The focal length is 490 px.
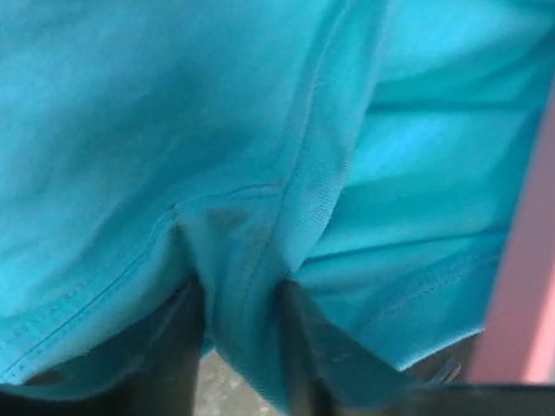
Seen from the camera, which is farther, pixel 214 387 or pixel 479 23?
pixel 214 387

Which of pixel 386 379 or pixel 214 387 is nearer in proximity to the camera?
pixel 386 379

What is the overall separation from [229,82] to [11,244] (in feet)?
0.218

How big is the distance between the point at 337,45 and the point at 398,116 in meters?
0.031

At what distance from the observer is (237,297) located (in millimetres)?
136

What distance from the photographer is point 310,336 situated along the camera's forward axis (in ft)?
0.315

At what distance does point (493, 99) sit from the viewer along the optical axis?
16.0 centimetres

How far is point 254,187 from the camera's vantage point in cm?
13.4

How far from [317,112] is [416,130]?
3.6cm

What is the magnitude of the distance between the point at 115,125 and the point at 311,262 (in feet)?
0.234

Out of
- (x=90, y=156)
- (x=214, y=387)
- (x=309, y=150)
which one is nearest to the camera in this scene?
(x=90, y=156)

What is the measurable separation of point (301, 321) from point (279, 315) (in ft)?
0.126

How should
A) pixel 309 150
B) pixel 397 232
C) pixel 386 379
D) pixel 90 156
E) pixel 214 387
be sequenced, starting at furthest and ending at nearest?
pixel 214 387 → pixel 397 232 → pixel 309 150 → pixel 90 156 → pixel 386 379

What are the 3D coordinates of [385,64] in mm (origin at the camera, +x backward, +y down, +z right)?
(-141, -41, 30)

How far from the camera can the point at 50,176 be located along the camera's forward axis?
0.370ft

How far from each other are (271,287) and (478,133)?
8.5cm

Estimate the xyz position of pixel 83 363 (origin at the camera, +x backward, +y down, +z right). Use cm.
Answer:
(-8.1, 2.7, -3.3)

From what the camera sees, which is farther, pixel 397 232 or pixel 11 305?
pixel 397 232

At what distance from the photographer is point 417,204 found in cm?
16.0

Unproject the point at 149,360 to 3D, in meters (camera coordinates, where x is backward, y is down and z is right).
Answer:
(-0.083, 0.027, -0.022)

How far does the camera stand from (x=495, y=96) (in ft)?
0.527

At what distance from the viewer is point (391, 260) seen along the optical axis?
160mm

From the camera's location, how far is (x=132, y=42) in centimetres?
10.9
